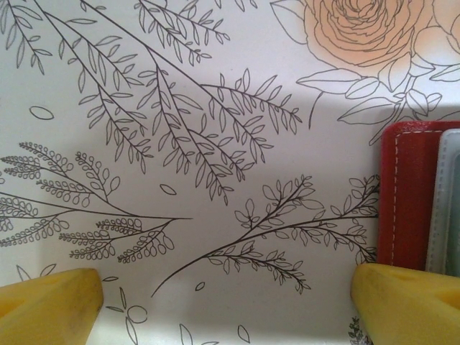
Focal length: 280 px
the red card holder at (x=410, y=143) side relative to gripper (left/right)	right
the red card holder at (x=410, y=143) vertical displacement from gripper boresight, wrist camera (cm; positive means down)	-4
